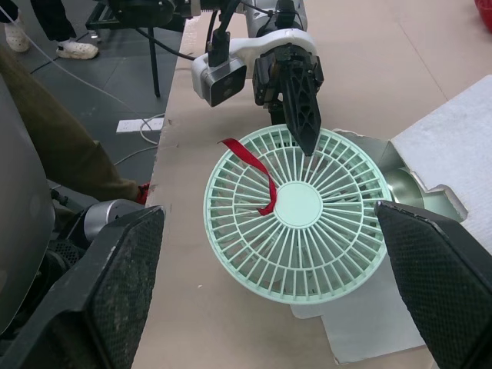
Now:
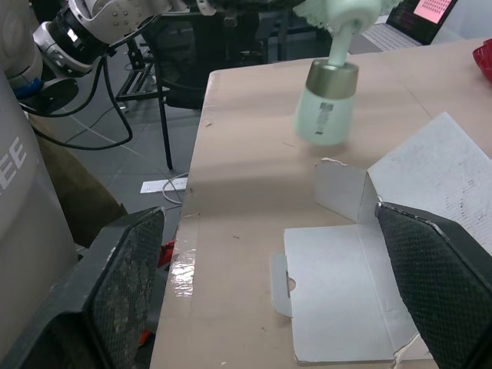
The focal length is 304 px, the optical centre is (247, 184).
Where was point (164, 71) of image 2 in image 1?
out of view
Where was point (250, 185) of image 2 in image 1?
[232, 120]
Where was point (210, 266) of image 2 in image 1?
[188, 198]
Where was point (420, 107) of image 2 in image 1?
[412, 48]
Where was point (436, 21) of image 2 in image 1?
out of view
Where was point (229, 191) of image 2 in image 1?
[209, 124]
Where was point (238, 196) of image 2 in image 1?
[219, 130]
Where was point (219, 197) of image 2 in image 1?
[199, 131]
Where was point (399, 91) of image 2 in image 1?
[392, 30]
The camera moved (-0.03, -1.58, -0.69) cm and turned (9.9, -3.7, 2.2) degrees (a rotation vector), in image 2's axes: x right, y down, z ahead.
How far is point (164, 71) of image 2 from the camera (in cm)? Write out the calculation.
Same point in image 1: out of view, so can't triangulate
Depth by eye ≈ 124.7 cm
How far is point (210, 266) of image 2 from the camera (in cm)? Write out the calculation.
Same point in image 1: (188, 198)
Lens distortion: small
With the camera's turn undone = (188, 198) rotated by (-9.9, 3.7, -2.2) degrees = (209, 253)
Parallax in y = 253 - 266 = -13 px
Pixels from centre = 253 - 184 = 69 px
Depth = (focal length * move down - pixels from centre * move ahead) / parallax = (304 * (-1.58) - 69 * (-0.69)) / (-13) = (-480.32 - (-47.61)) / (-13) = -432.71 / (-13) = 33.3 cm
